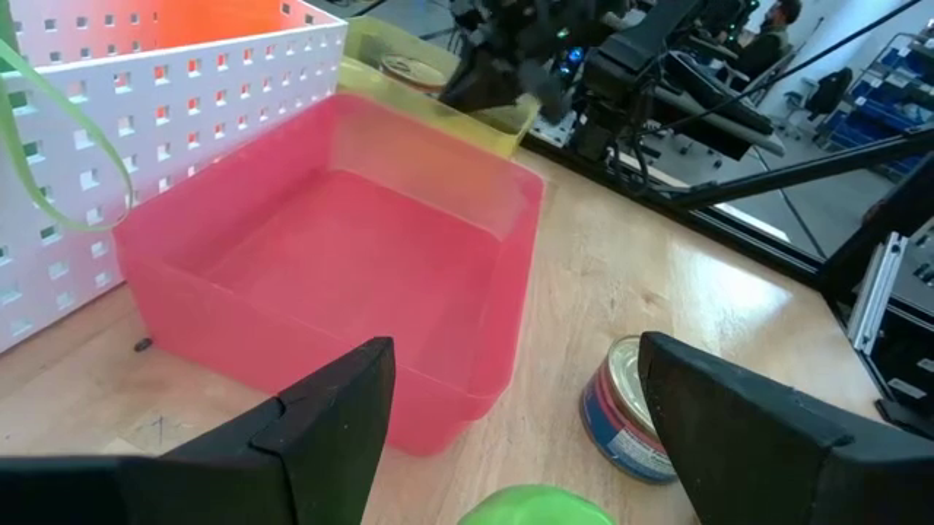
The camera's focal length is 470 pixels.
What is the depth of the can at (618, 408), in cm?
27.1
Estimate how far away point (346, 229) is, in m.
0.364
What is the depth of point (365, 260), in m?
0.345
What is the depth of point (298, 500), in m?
0.063
